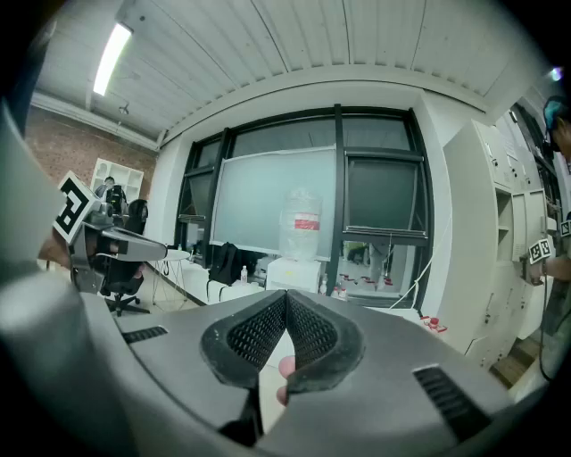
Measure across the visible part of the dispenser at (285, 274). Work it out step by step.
Actual span: about 31.9 cm
Edge pixels: (266, 273), (320, 276)
Span in the image = sqrt((320 - 266)^2 + (276 - 273)^2) = 54 px
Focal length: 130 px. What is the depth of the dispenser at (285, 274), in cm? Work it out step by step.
Depth = focal length * actual span / span in the image = 130 * 31.9 / 54 = 76.8 cm
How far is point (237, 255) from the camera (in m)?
1.515
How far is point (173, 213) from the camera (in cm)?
205.0
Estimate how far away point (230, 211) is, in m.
1.754
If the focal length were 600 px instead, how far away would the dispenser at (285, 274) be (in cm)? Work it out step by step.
Depth = focal length * actual span / span in the image = 600 * 31.9 / 54 = 354.4 cm
